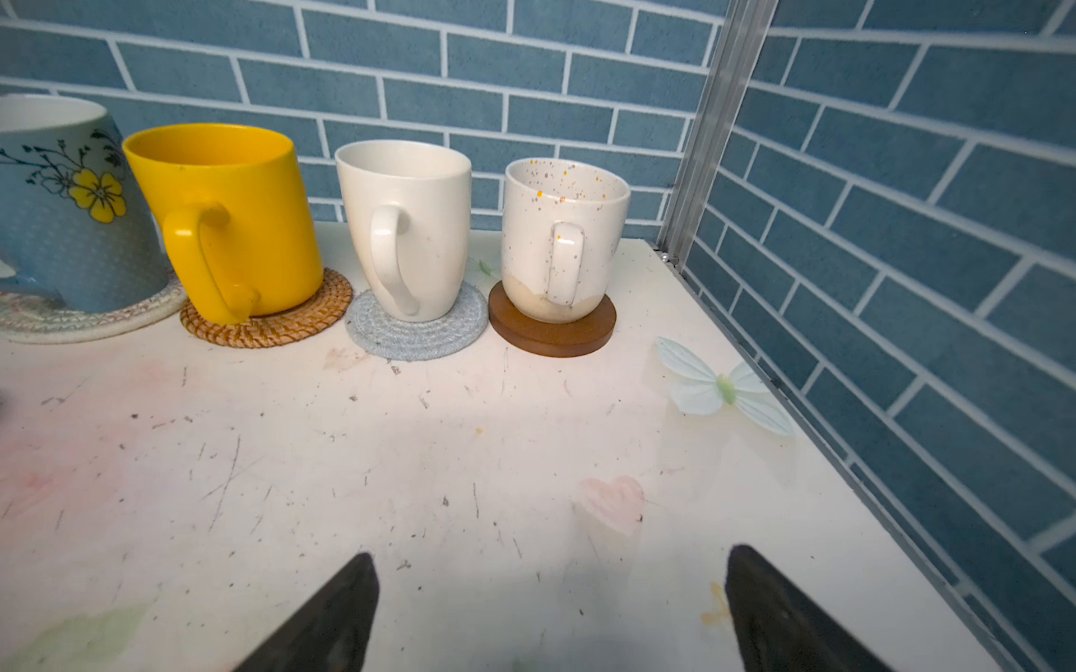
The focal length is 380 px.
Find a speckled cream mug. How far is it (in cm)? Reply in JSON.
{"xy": [561, 233], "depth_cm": 21.9}
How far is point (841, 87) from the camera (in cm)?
30.7
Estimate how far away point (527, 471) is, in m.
0.21
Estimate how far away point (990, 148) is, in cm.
22.0
